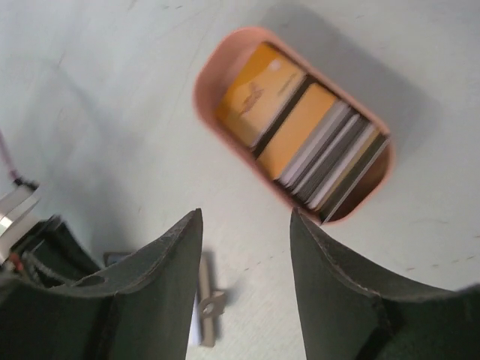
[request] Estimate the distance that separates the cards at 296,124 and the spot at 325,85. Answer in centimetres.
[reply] 4.2
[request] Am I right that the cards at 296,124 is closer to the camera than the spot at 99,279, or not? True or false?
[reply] false
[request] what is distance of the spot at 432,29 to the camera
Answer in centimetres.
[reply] 25.8
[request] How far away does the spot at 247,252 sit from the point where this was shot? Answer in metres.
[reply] 0.340
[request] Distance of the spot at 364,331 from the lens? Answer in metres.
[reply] 0.054
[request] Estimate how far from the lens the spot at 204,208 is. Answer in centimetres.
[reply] 36.0
